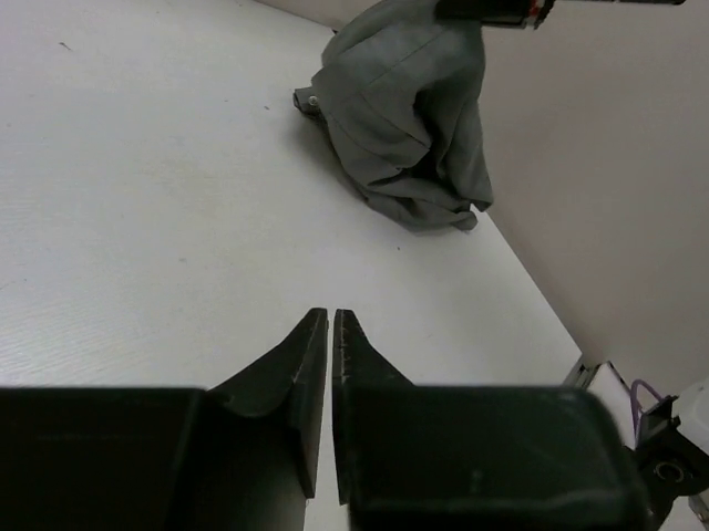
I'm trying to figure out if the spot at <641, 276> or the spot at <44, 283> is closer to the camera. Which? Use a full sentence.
Weighing the spot at <641, 276> against the spot at <44, 283> for camera distance, the nearer is the spot at <44, 283>.
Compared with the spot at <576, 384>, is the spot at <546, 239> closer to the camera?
No.
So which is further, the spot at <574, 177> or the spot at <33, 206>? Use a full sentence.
Of the two, the spot at <574, 177> and the spot at <33, 206>, the farther is the spot at <574, 177>.
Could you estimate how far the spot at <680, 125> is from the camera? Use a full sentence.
The spot at <680, 125> appears at a camera distance of 599 millimeters.
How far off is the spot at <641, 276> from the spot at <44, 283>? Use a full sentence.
The direct distance between the spot at <44, 283> and the spot at <641, 276> works out to 762 millimeters.
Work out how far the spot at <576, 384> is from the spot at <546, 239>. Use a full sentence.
Taking depth into account, the spot at <576, 384> and the spot at <546, 239> are 246 millimeters apart.
